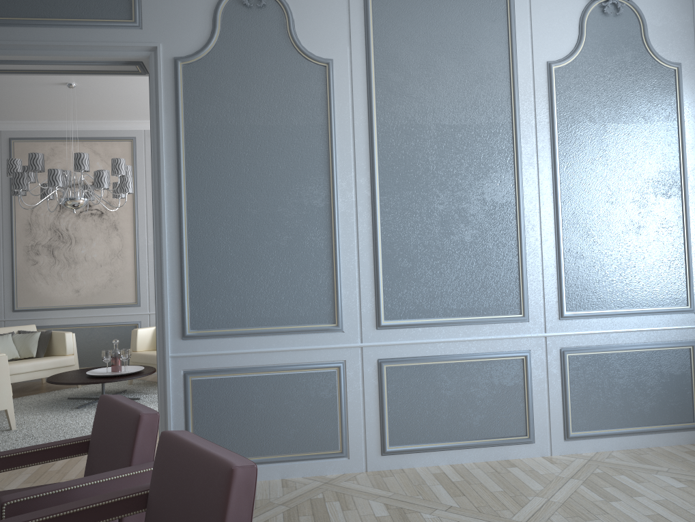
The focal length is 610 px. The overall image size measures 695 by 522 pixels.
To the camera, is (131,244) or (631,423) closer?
(631,423)

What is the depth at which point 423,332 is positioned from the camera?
325cm

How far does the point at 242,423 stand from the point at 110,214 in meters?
4.19

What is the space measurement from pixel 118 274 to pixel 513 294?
4.66 m

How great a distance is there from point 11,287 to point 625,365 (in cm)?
590

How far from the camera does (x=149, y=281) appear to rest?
657 centimetres

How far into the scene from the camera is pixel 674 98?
3477mm

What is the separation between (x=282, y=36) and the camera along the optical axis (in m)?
3.17

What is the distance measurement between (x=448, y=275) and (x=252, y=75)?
58.2 inches

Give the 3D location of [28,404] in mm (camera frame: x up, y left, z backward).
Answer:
(-1224, 2732, -5204)

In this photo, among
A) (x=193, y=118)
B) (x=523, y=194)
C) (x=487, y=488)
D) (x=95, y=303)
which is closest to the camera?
(x=487, y=488)

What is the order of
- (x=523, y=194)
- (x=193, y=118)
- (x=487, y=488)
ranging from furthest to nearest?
(x=523, y=194), (x=193, y=118), (x=487, y=488)

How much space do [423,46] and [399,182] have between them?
758 mm

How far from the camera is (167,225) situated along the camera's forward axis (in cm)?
307

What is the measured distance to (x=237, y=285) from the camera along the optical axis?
3116 mm

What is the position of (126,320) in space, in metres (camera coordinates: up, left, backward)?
(-0.64, 2.38, -6.53)

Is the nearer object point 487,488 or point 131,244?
point 487,488

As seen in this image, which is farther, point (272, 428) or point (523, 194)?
point (523, 194)

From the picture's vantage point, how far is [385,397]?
320 cm

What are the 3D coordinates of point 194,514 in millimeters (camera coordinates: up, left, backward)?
(-611, 369, -1470)

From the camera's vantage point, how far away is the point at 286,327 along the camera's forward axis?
3141 mm

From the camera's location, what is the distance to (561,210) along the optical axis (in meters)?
3.37

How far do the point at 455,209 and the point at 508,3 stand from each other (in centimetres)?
119
